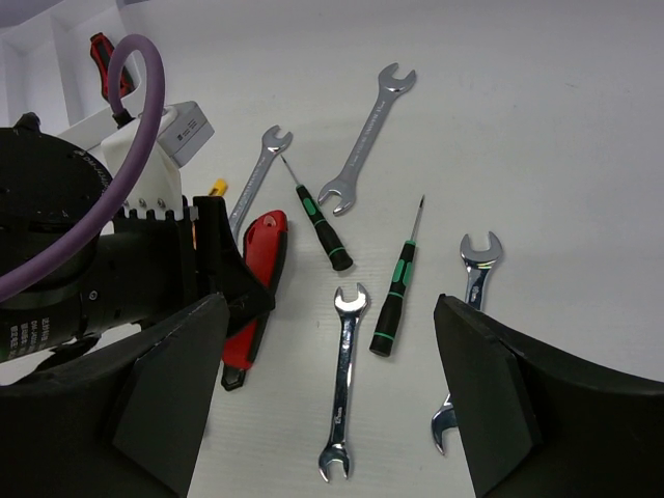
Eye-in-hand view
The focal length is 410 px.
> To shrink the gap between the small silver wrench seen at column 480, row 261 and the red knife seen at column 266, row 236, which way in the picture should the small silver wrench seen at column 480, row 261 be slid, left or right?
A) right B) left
B)
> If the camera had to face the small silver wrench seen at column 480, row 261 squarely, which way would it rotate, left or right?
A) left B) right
B)
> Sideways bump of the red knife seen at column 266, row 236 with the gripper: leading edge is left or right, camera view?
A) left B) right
A)
